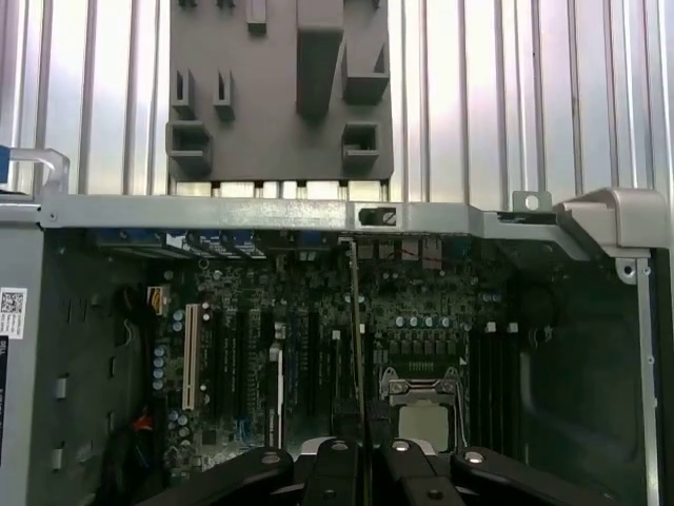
Range to the spot at pixel [295, 424]?
357 millimeters.
Give me the depth of the spot at pixel [361, 291].
371 millimeters.
Say whether the spot at pixel [425, 176] is located less than 200 millimeters from the camera that shot this.
No.
Is the spot at pixel [417, 98] nearer to the point the photo was taken from than the spot at pixel [265, 416]?
No.
